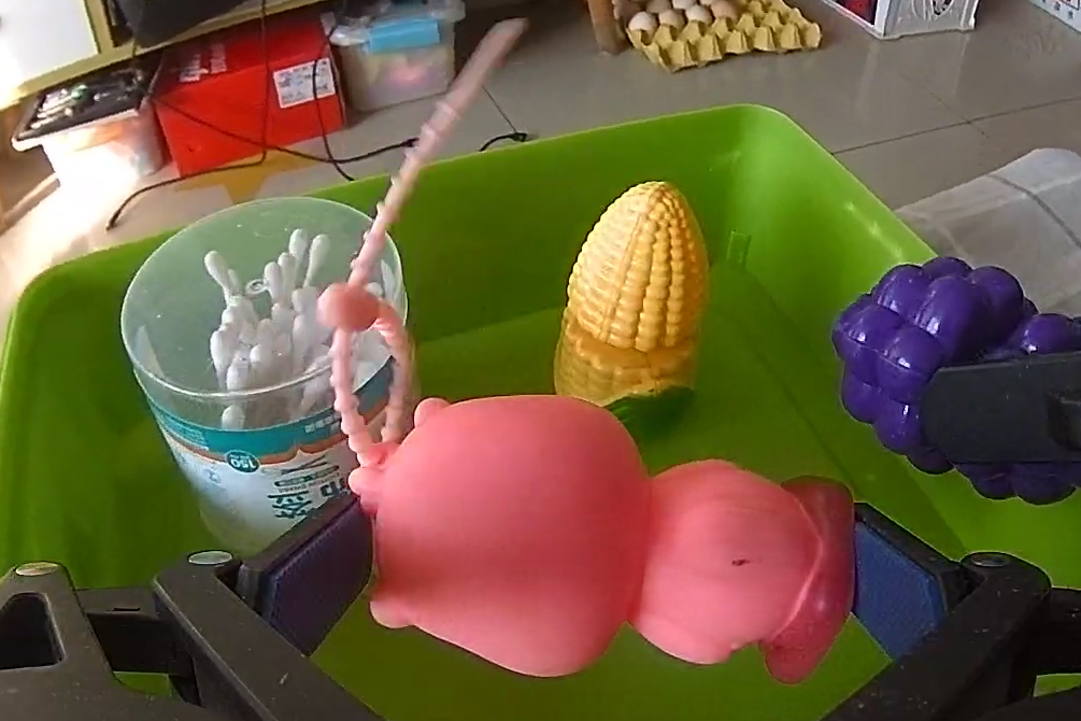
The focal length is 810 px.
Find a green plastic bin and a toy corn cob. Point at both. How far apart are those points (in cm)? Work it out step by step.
Green plastic bin: pixel (780, 164), depth: about 26.2 cm
Toy corn cob: pixel (635, 280), depth: about 19.0 cm
Offset across the image: about 6.8 cm
Depth offset = 26.2 - 19.0 = 7.2 cm
Straight-line distance = sqrt(offset across the image^2 + depth offset^2) = sqrt(6.8^2 + 7.2^2) = 9.9 cm
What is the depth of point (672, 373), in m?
0.205
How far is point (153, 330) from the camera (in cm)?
15.7
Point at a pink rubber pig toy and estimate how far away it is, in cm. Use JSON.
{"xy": [588, 551], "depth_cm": 13.2}
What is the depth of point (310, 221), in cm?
18.4
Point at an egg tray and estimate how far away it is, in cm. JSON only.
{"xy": [721, 31], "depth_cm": 110.1}
